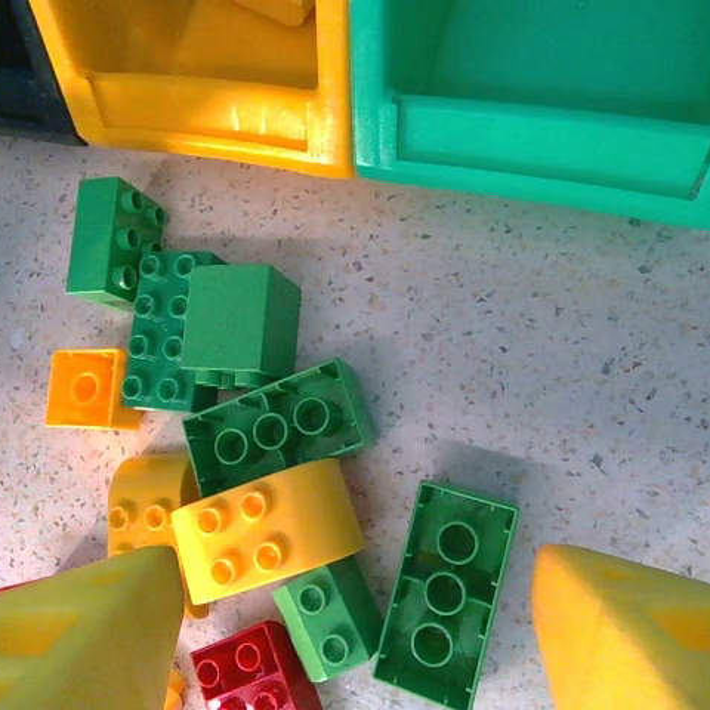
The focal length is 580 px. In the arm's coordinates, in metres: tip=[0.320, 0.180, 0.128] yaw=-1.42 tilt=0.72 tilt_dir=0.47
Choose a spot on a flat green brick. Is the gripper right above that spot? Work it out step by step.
Flat green brick: pixel (445, 593)
Where the gripper would land: (436, 530)
Offset right in the image ≈ 0.002 m
Offset up in the image ≈ -0.020 m
Image right, in the arm's axes = (cos(yaw), sin(yaw)) = (cos(-1.42), sin(-1.42)) = (0.150, -0.989)
Image up, in the arm's axes = (-sin(yaw), cos(yaw)) = (0.989, 0.150)
Move = offset right × image right + offset up × image up = 0.002 × (0.150, -0.989) + (-0.020) × (0.989, 0.150) = (-0.019, -0.005) m
New position = tip + move = (0.320, 0.180) + (-0.019, -0.005) = (0.301, 0.175) m
Distance to move = √((-0.019)² + (-0.005)²) = 0.01965 m
Lined up (within 0.02 m)? 0.01965 < 0.02, so yes
